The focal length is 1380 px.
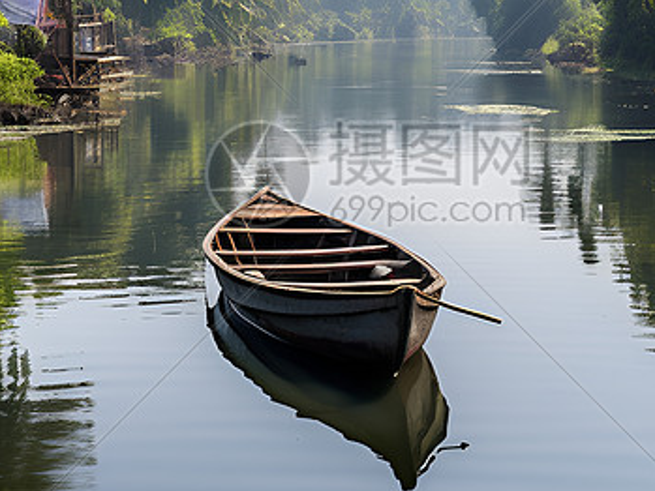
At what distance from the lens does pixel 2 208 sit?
76.8 feet

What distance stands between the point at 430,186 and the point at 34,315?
13.3 metres

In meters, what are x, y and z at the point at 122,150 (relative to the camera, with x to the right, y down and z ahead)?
(-5.00, -2.33, 33.99)

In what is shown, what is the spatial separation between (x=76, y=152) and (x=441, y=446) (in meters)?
23.9

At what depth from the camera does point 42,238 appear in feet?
67.2

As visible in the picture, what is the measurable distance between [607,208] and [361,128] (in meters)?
17.6

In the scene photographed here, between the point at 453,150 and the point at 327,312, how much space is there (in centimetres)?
2246

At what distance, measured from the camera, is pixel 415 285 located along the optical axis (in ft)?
39.1

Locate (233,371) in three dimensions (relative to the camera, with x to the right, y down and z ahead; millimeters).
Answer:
(-868, 1172, 12967)

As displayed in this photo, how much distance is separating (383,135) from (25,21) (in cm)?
1484

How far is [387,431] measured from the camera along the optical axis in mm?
10868

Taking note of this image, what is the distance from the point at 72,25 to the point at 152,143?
38.2ft

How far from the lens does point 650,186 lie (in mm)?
26446

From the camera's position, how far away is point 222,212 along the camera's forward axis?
23.4m

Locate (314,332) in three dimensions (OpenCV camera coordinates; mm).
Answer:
(-113, 766, 12275)

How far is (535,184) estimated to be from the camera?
2749 centimetres

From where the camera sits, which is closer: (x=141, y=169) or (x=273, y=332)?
(x=273, y=332)

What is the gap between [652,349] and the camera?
13420 mm

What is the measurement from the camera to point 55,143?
35.3 meters

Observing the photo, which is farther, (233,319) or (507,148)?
(507,148)
